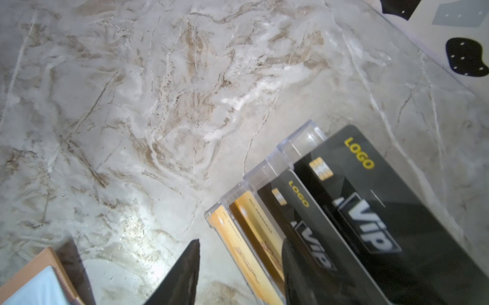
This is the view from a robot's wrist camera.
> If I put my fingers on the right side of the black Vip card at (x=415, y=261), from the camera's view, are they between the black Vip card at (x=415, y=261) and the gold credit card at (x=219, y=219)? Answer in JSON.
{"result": "no"}
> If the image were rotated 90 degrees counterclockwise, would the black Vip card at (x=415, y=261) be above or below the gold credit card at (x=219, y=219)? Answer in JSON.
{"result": "above"}
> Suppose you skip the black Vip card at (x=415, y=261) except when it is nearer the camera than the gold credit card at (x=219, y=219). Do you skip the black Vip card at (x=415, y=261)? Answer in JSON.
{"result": "no"}
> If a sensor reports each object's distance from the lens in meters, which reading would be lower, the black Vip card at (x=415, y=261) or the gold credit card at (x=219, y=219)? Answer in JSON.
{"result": "the black Vip card"}
